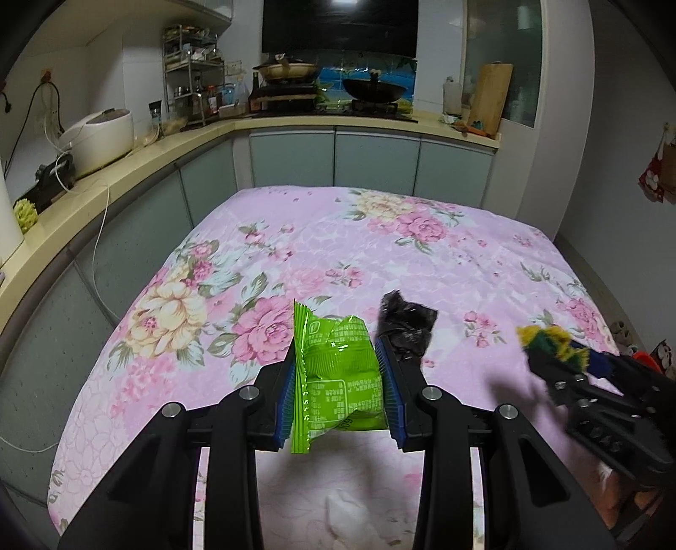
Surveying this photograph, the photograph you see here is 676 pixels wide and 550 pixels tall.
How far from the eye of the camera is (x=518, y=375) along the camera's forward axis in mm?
194

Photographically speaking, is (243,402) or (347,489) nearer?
(243,402)

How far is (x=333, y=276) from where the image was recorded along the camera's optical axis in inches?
11.53

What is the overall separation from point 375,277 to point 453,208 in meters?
0.260

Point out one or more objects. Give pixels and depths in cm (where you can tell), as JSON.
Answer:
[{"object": "pink floral tablecloth", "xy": [380, 254], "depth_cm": 32.6}, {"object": "green snack packet", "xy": [334, 372], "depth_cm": 8.8}, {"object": "white crumpled tissue", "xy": [347, 516]}, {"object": "kitchen counter", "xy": [127, 169], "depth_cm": 40.9}]

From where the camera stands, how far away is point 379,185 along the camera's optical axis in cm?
108.6

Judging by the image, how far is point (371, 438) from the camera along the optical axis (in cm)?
16.3

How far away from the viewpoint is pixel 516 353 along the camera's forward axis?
21.3 cm

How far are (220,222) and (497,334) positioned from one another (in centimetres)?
39.7

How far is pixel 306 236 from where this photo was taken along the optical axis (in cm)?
34.6

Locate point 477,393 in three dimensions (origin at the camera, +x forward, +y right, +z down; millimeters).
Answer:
(185, 120, 96)

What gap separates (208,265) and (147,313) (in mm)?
100

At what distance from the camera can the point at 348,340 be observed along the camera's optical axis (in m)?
0.094

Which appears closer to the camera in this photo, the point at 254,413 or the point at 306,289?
the point at 254,413

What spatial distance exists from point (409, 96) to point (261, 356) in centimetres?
162.7

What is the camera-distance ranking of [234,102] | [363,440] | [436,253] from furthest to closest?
[234,102], [436,253], [363,440]

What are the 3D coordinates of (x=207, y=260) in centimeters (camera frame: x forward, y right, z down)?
(30.3, -16.5, -2.6)

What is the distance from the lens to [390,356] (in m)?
0.095
